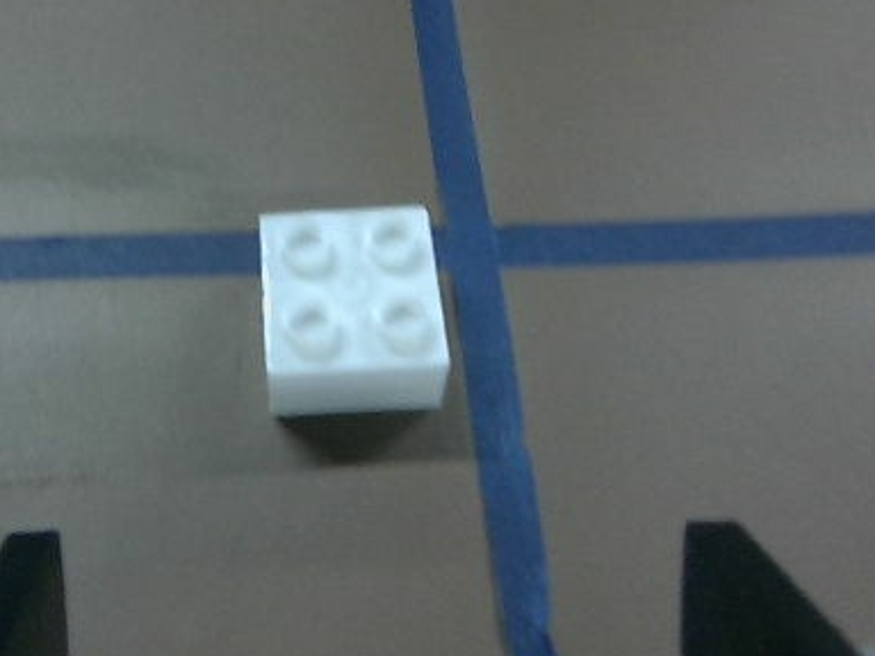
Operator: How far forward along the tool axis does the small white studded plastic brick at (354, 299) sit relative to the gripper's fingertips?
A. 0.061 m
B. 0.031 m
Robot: B
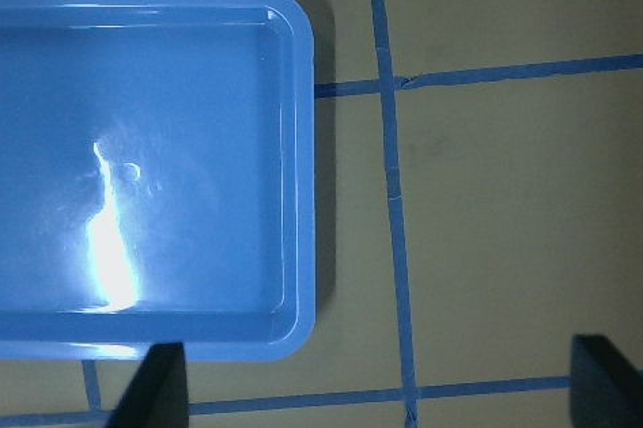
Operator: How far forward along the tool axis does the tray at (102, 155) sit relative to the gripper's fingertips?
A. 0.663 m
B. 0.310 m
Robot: B
